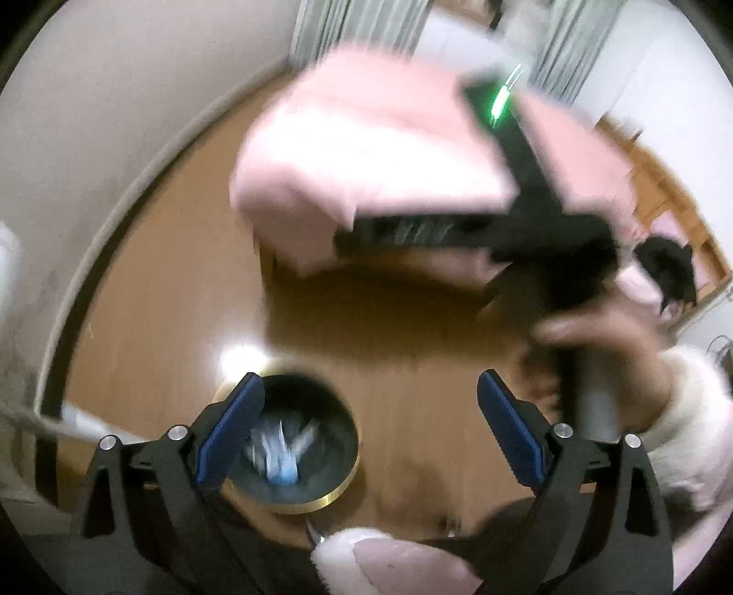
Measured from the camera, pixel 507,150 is 9.8 centimetres away.
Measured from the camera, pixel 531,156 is 9.2 centimetres away.
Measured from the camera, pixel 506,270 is 10.9 centimetres away.
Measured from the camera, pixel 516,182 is 9.7 centimetres away.
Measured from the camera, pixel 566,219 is 8.3 centimetres away.
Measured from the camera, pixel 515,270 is 10.6 centimetres away.
